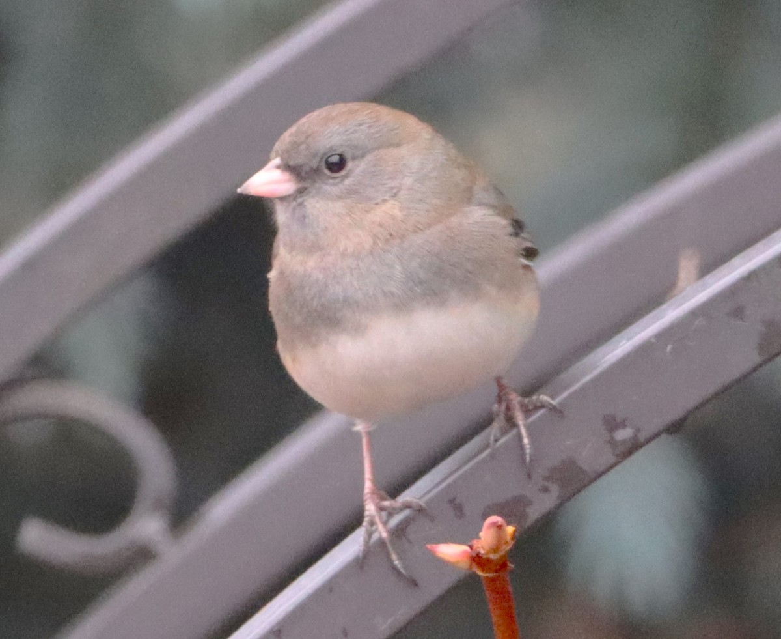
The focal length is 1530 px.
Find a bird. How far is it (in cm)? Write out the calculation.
Location: (394, 274)
Edges: (347, 102), (405, 575)
Span in pixels = √((405 - 347)² + (575 - 102)²) = 477 px
Real span ≈ 9.9 cm
Depth = focal length · real span / span in pixels = 1530 · 9.9 / 477 = 31.8 cm
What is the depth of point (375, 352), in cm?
30.5
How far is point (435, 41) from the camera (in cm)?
35.5
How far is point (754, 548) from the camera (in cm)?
41.3
